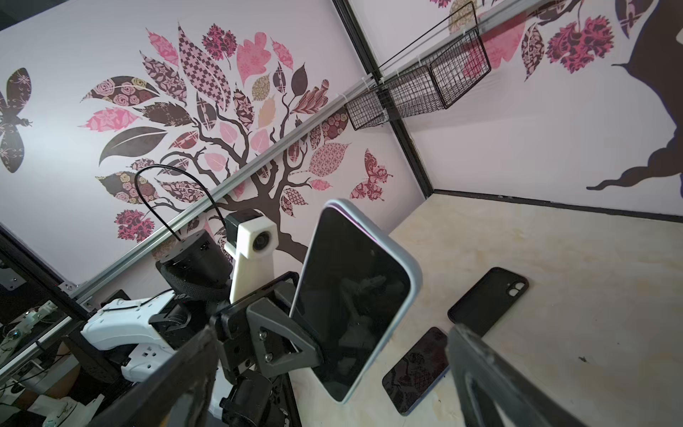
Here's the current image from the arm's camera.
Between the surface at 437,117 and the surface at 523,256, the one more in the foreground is the surface at 523,256.
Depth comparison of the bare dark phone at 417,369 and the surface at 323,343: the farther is the bare dark phone at 417,369.
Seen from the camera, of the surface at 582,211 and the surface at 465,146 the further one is the surface at 465,146.
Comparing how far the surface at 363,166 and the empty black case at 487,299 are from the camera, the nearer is the empty black case at 487,299.
